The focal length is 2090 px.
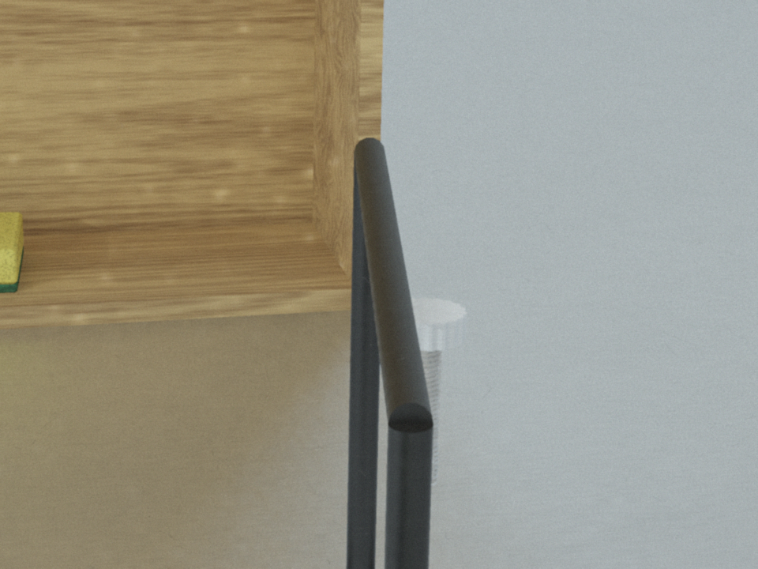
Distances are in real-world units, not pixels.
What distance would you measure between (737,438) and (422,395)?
2.052ft

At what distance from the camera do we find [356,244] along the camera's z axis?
93.7cm

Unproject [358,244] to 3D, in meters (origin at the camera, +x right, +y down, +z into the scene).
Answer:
(-0.009, -0.018, 0.936)

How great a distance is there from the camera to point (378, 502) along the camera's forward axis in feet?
3.737

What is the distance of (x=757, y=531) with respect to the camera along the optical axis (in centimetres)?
111.5

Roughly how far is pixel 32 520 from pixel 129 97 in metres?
0.476

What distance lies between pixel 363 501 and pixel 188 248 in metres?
0.558

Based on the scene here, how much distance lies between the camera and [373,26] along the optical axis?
1370mm

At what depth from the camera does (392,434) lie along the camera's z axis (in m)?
0.632

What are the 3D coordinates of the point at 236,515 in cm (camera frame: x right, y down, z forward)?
(-7.6, 12.4, 111.9)

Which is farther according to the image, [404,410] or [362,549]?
[362,549]

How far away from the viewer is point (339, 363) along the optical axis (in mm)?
1336

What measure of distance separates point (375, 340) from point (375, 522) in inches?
3.65

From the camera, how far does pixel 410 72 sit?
2.109 m

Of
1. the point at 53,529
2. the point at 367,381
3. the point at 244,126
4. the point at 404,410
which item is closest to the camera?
the point at 404,410

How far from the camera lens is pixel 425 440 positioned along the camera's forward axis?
0.632 metres

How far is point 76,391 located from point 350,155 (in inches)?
10.45

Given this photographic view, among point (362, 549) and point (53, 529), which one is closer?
point (362, 549)

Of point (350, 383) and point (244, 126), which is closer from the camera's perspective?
point (350, 383)

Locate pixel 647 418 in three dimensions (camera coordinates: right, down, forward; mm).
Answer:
(161, 81, 1260)

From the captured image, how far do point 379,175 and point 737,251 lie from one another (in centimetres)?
75.6

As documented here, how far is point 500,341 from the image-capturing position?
1.381 m

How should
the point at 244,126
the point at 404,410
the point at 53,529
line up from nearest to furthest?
1. the point at 404,410
2. the point at 53,529
3. the point at 244,126
